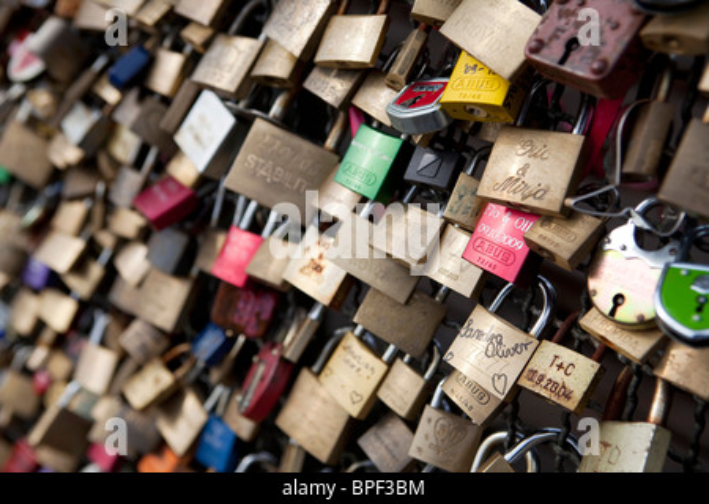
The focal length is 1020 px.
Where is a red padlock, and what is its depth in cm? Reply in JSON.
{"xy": [503, 244], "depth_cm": 62.0}
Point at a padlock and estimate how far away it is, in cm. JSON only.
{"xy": [534, 164], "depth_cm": 60.0}
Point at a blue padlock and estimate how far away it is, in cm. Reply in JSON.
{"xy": [218, 440], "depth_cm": 85.7}
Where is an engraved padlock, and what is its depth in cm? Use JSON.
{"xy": [627, 274], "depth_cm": 58.3}
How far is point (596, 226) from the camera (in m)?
0.586
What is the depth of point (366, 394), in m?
0.714
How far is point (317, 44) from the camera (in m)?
0.733
